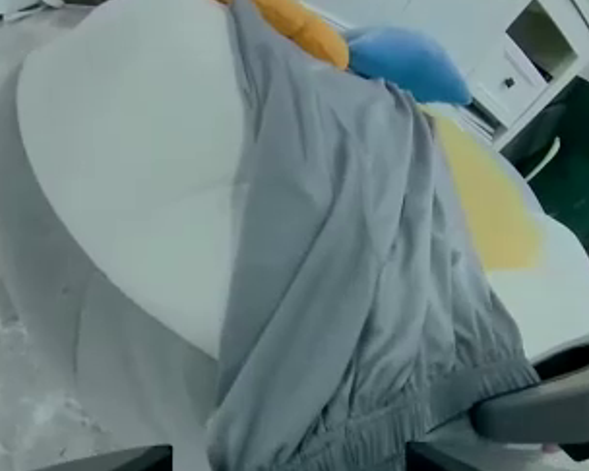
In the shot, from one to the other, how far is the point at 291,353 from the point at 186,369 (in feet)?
0.151

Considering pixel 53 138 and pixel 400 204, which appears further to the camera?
pixel 400 204

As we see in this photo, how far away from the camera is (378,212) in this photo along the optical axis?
0.563 feet

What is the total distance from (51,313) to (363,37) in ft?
2.120

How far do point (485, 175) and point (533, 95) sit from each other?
2.837ft

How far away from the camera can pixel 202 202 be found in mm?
146

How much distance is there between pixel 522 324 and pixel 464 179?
17.8 centimetres

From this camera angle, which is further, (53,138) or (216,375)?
(53,138)

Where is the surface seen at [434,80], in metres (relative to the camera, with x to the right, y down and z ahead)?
(0.266, -0.313, 0.530)

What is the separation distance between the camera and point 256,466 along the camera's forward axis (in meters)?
0.101

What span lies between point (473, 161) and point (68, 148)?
16.81 inches

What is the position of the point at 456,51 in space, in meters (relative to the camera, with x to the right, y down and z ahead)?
(0.460, -0.563, 0.765)

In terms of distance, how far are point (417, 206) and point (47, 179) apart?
0.213m

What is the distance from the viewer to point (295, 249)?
0.145 meters

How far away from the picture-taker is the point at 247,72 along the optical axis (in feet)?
0.717

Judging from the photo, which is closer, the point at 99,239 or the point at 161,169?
the point at 99,239

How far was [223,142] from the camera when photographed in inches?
6.85

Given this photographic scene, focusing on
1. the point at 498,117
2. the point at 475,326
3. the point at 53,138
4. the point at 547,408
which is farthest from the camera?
the point at 498,117

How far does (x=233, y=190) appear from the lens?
0.157m

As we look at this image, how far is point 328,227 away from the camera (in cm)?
15.3

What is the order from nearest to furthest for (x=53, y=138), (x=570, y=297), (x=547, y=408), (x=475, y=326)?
(x=547, y=408)
(x=53, y=138)
(x=475, y=326)
(x=570, y=297)

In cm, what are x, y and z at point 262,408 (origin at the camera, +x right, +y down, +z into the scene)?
(-1.4, 7.2, 10.8)

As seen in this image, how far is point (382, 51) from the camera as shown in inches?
20.69
